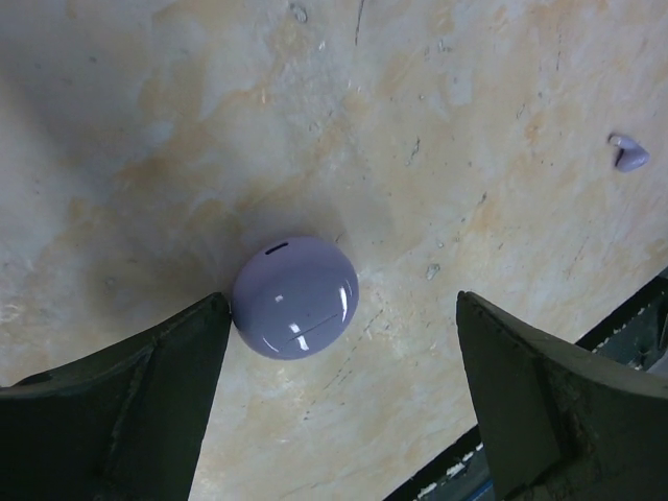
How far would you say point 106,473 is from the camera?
74 millimetres

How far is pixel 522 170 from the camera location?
0.672 ft

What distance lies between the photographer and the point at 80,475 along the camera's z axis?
0.066 m

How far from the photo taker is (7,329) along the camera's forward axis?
0.395ft

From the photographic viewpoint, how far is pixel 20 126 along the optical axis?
0.102 m

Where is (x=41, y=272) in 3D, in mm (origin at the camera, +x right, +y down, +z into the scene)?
(-87, 6, 118)

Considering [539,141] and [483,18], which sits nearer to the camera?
[483,18]

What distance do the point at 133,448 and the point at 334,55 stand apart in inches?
4.85

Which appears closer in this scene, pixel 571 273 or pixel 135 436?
pixel 135 436

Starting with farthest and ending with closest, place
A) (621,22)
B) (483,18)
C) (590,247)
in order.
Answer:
(590,247) > (621,22) > (483,18)

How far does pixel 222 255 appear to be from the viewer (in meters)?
0.144

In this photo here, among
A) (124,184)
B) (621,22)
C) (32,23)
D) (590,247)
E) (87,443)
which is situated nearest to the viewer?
(87,443)

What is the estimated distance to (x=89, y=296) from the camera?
0.128 metres

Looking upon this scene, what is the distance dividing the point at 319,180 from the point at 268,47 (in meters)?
0.047

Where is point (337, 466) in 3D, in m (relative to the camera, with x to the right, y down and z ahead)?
(-0.001, 0.126, 0.237)

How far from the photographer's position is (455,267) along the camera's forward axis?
0.694 feet

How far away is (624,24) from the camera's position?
196 mm

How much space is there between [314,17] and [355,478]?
250 millimetres

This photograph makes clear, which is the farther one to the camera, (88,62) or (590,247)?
(590,247)

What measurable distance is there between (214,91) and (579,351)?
0.388 ft

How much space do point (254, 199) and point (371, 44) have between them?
0.218 feet

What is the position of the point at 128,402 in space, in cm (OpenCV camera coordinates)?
(-4.2, 3.0, 8.0)

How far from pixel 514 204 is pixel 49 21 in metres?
0.201
